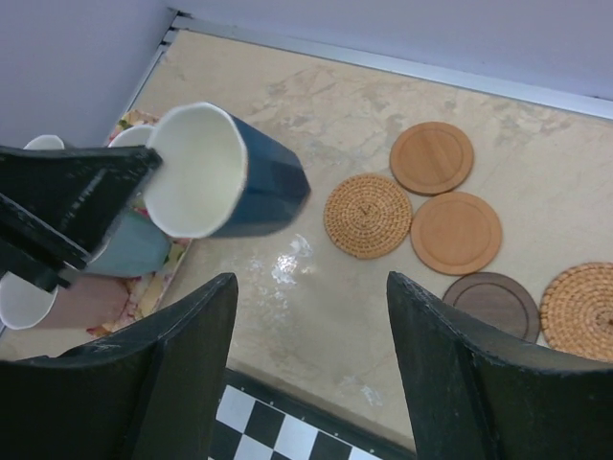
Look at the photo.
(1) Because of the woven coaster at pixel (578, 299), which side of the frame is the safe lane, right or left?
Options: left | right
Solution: left
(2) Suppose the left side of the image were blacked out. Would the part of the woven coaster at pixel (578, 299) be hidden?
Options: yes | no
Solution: no
